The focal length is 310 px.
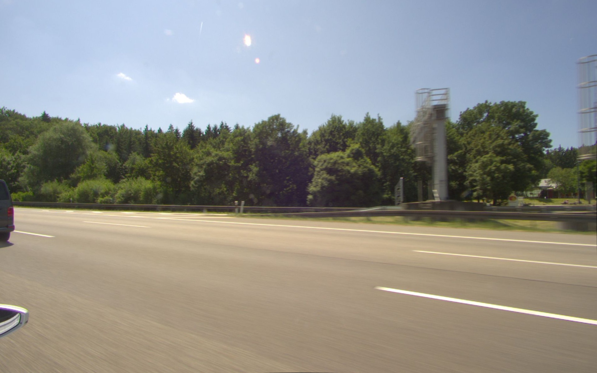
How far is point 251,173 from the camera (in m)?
37.5

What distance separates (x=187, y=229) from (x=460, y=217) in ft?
41.0

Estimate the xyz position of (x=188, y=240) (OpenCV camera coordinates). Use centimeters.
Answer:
(-360, 151, 997)

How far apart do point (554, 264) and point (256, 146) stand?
32.7 meters

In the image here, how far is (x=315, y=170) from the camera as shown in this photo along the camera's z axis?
119ft

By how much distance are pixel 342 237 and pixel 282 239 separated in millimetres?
2225

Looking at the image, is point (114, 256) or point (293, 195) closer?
point (114, 256)

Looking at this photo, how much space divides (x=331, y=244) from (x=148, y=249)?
5209 mm

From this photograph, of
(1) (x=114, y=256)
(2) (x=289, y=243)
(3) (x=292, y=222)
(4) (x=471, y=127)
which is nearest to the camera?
(1) (x=114, y=256)

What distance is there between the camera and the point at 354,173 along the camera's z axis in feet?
108

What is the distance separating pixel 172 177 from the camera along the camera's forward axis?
138 feet

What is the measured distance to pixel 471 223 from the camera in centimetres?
1642

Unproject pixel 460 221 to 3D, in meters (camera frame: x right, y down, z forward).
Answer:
(7.79, 1.37, 14.73)

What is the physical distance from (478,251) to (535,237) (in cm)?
489

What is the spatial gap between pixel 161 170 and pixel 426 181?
122 ft

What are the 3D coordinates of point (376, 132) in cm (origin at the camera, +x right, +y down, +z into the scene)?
(1175, -877, 4652)

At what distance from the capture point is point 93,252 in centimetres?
795

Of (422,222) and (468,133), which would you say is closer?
(422,222)

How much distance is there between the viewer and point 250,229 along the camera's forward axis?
44.9ft

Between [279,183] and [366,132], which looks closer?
[279,183]

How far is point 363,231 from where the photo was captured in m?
13.0

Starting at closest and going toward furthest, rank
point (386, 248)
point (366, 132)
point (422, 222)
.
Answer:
point (386, 248) < point (422, 222) < point (366, 132)

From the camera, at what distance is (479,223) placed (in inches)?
571
